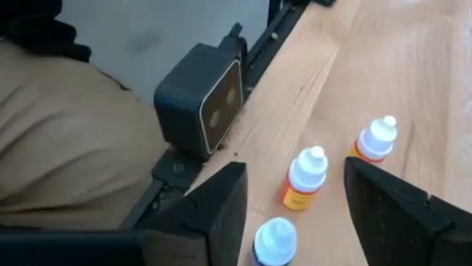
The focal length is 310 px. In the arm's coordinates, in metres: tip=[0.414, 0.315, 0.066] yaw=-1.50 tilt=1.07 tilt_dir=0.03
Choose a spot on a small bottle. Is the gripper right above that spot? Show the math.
Small bottle: pixel (307, 175)
Going straight down, the gripper lands at: (279, 233)
Offset right in the image ≈ 0.009 m
Offset up in the image ≈ 0.014 m
Image right, in the arm's axes = (cos(yaw), sin(yaw)) = (cos(-1.50), sin(-1.50)) = (0.071, -0.997)
Image up, in the arm's axes = (-sin(yaw), cos(yaw)) = (0.997, 0.071)
Move = offset right × image right + offset up × image up = 0.009 × (0.071, -0.997) + 0.014 × (0.997, 0.071) = (0.015, -0.008) m
Target = tip + move = (0.414, 0.315) + (0.015, -0.008) = (0.429, 0.307) m
Length of the move = √(0.015² + (-0.008)²) = 0.017 m
Lined up (within 0.02 m)? 0.017 < 0.02, so yes
